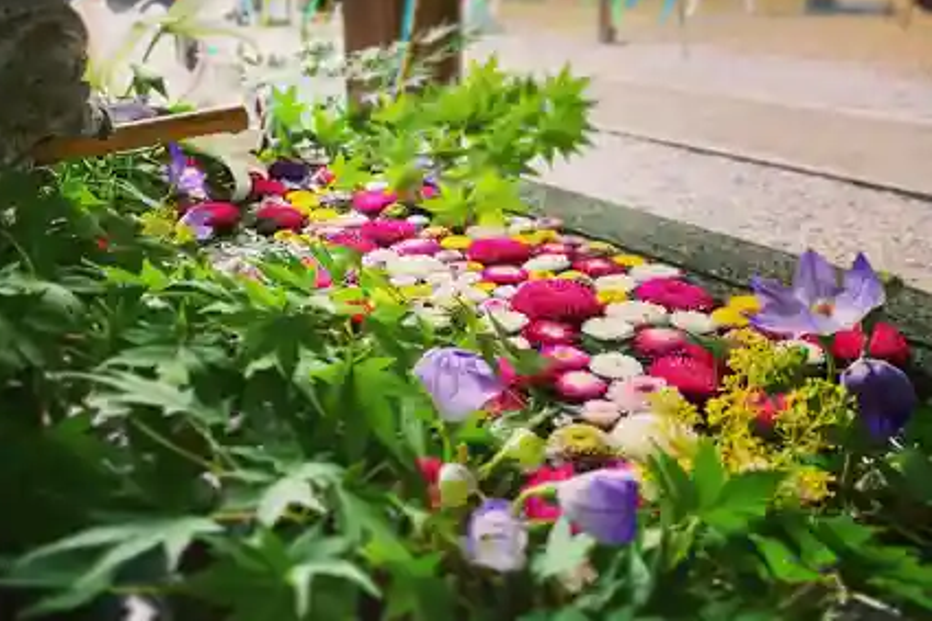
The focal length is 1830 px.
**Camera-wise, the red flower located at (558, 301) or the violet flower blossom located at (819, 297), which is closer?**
violet flower blossom

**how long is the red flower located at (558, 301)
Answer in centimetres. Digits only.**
5.2

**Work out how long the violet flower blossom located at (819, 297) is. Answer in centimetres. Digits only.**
6.4

